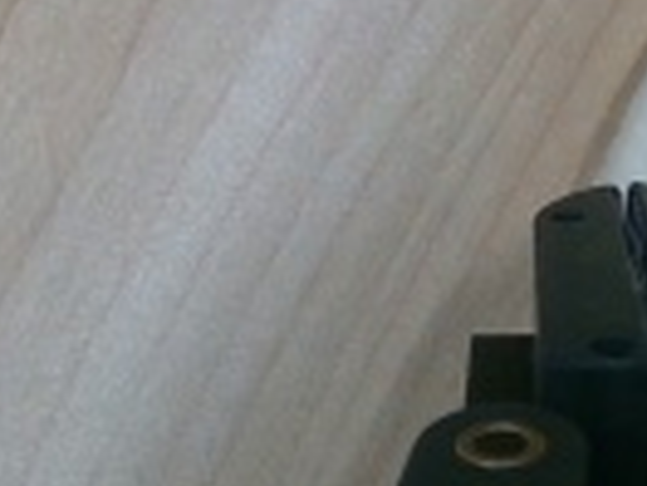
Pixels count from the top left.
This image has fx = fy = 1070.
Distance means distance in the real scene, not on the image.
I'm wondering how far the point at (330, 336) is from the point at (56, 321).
0.029 m
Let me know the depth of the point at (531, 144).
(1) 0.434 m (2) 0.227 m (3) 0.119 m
(3)
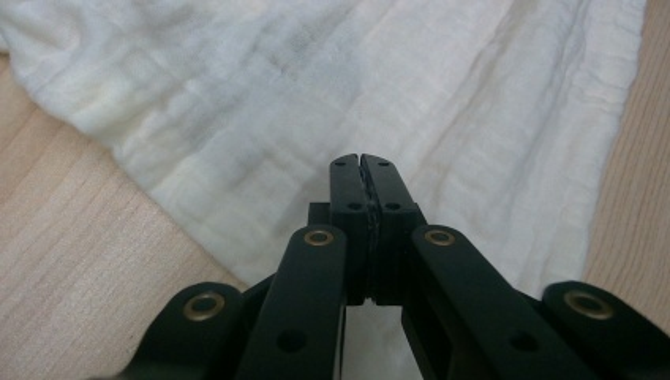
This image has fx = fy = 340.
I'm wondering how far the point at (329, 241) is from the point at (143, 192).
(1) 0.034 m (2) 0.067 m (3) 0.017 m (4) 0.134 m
(2)
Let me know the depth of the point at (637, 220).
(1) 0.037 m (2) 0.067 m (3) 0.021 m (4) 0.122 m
(4)
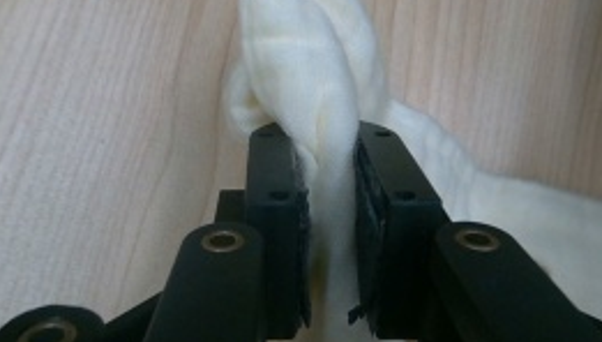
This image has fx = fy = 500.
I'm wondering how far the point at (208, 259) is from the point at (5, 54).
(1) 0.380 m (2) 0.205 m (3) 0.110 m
(3)
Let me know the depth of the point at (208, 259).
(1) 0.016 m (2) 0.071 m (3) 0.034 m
(2)
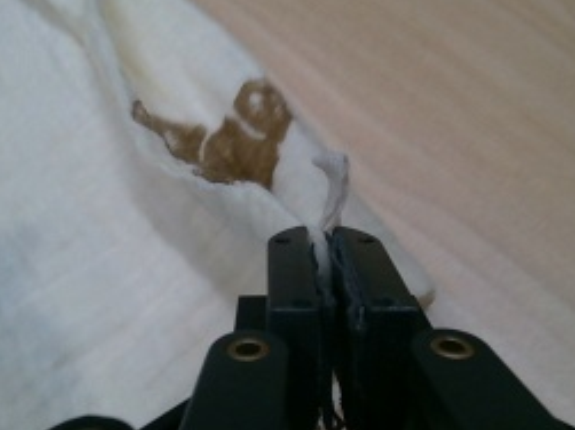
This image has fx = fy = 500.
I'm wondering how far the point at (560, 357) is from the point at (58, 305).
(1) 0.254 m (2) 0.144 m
(2)
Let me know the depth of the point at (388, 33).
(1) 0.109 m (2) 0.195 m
(2)
